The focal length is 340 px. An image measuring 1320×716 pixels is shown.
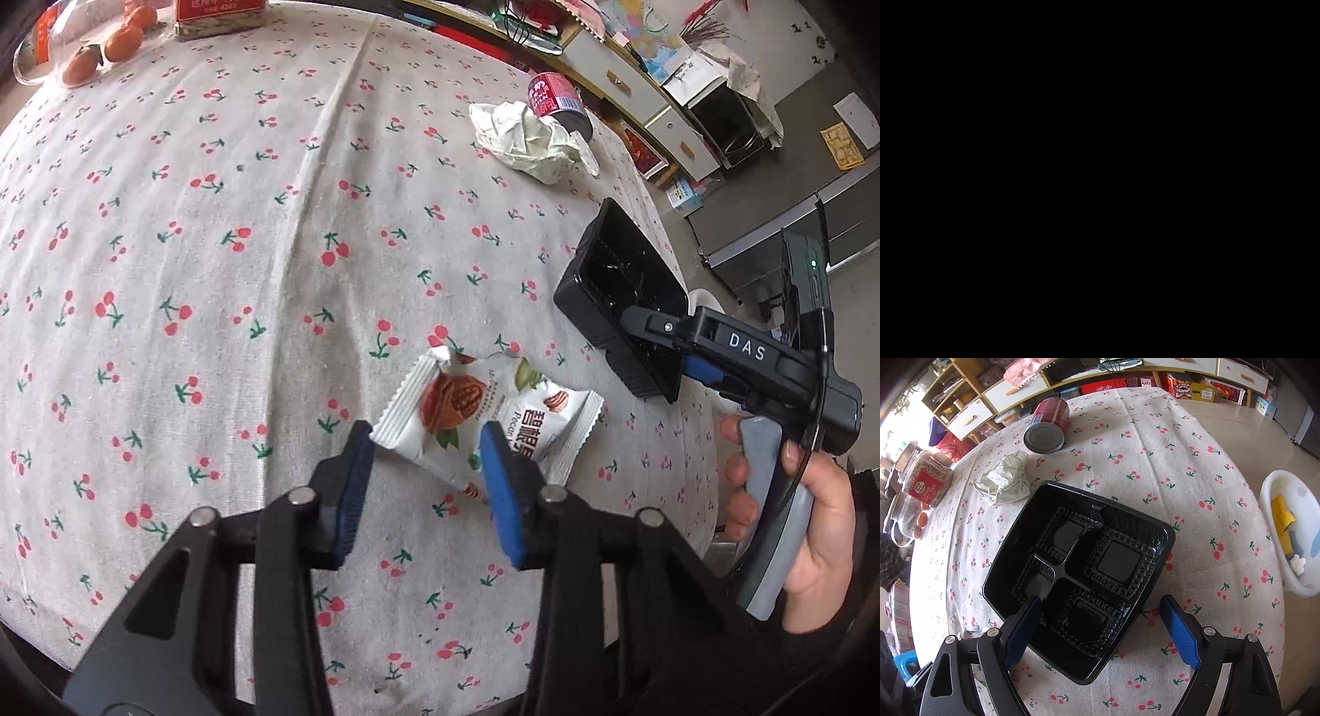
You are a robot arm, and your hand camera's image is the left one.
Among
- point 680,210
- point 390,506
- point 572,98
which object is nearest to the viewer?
point 390,506

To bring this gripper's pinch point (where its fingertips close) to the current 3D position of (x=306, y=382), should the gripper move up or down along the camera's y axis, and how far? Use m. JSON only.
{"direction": "up", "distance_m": 0.021}

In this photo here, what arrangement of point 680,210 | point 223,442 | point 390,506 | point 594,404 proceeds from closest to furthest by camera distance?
point 223,442, point 390,506, point 594,404, point 680,210

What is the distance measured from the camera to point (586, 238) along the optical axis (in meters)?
0.188

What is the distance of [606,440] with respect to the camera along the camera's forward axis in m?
0.181

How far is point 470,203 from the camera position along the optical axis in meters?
0.191

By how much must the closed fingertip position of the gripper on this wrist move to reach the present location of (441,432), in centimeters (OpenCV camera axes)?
(0.6, -0.4, -1.1)

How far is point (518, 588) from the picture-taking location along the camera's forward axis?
0.131 m

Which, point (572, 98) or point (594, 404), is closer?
point (594, 404)

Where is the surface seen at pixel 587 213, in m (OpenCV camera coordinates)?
(0.136, -0.112, 0.246)

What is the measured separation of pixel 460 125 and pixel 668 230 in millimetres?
1416

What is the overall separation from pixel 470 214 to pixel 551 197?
88 mm

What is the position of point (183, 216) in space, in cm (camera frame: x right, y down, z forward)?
(-11.0, -5.9, 11.7)

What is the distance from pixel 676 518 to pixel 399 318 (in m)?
0.267

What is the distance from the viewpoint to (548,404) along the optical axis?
5.64 inches

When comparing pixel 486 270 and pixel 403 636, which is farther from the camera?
pixel 486 270

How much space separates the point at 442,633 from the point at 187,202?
0.749 feet

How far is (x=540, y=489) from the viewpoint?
0.258ft

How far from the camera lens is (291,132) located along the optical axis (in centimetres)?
15.1

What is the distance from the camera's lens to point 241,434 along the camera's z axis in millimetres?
106

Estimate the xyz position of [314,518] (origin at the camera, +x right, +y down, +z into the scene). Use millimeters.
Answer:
(-27, 41, 71)

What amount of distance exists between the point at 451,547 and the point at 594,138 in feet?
1.398

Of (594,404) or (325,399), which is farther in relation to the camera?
(594,404)

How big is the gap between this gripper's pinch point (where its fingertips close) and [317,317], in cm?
6.4

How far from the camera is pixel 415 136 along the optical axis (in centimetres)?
19.2

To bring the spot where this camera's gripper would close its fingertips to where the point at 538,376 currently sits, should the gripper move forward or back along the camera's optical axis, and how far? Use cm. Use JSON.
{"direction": "forward", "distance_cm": 1.9}
